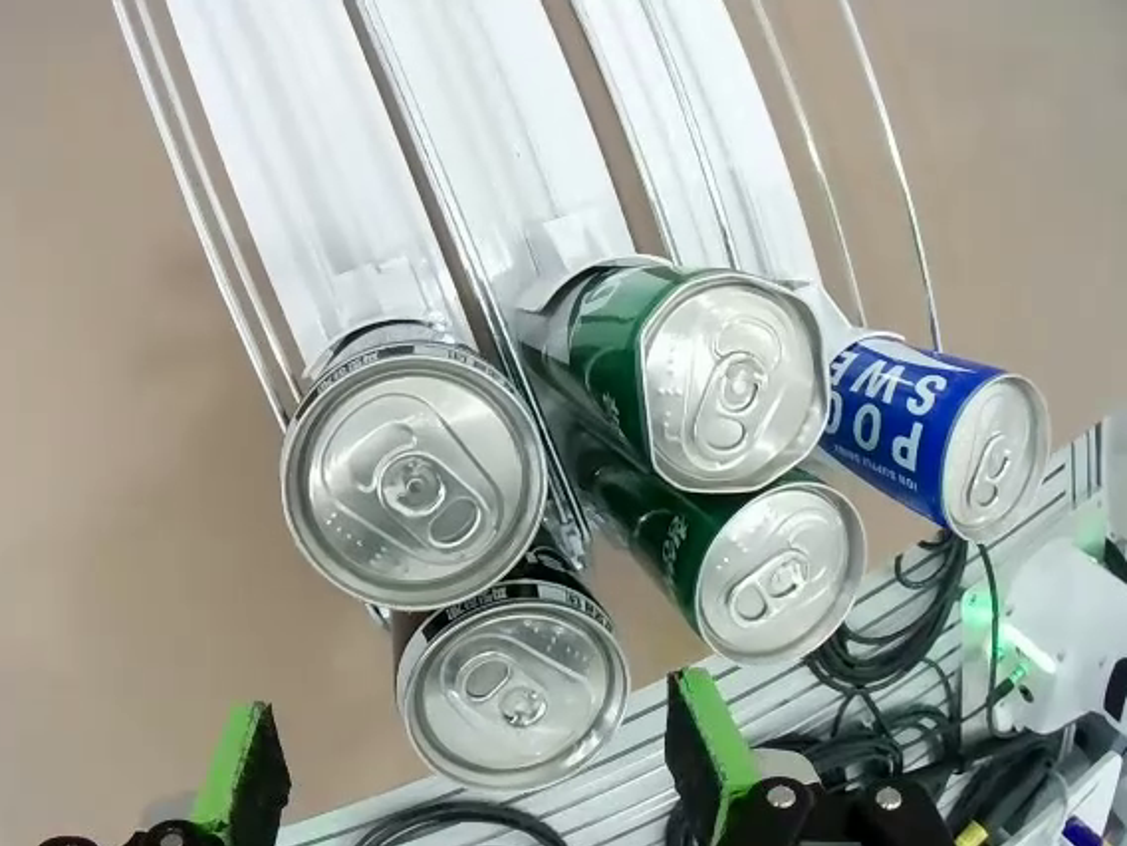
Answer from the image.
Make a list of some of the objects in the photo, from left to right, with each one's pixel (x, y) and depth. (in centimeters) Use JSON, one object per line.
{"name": "green beverage can", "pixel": [715, 380], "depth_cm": 15.0}
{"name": "green beverage can", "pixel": [770, 572], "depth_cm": 16.9}
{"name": "black cable coil", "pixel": [848, 662], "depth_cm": 53.9}
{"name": "blue beverage can", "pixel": [961, 443], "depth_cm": 17.1}
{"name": "white plastic device", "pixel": [1064, 624], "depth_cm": 49.1}

